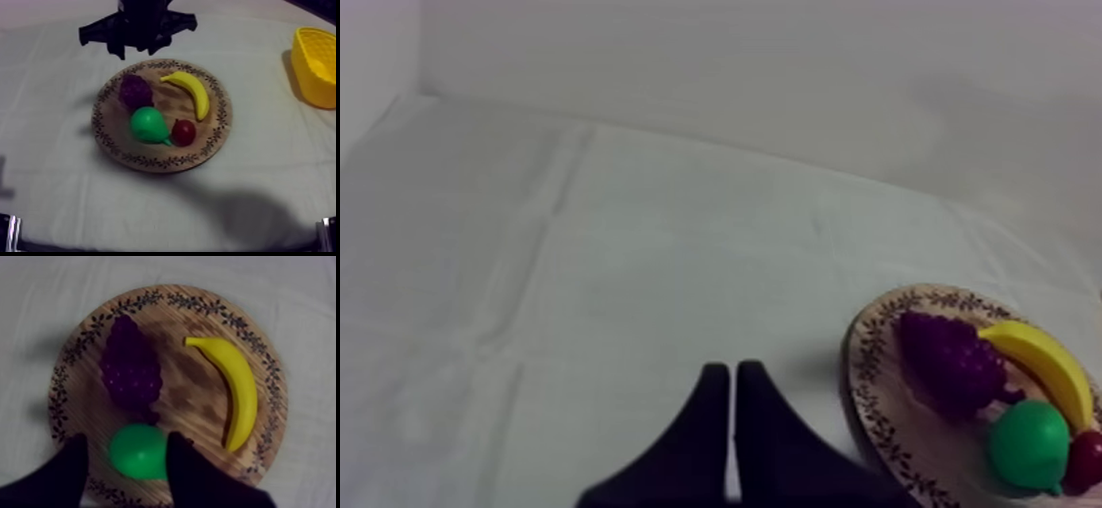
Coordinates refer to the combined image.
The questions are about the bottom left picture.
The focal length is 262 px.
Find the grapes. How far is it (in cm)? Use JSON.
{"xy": [131, 370], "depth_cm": 26.8}
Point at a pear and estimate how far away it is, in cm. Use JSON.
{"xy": [139, 450], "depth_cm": 25.6}
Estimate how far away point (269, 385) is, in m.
0.305
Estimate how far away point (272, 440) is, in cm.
30.0
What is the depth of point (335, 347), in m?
0.314
